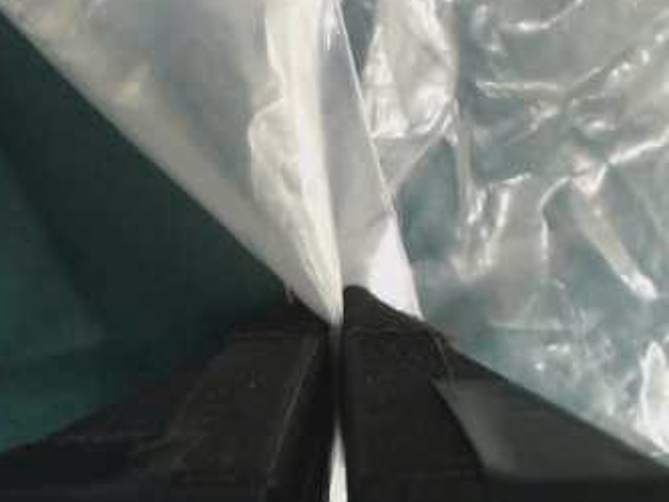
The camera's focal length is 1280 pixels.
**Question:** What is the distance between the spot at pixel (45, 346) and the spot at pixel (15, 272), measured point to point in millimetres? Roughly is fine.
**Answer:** About 9 mm.

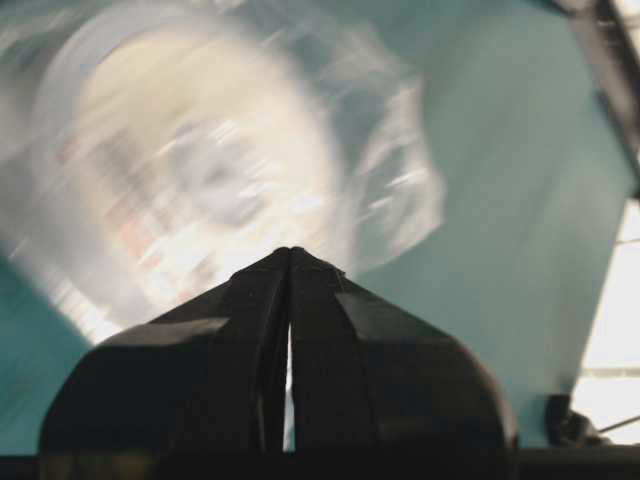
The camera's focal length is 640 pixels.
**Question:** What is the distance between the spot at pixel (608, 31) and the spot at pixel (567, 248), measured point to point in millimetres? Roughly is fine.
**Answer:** About 304 mm.

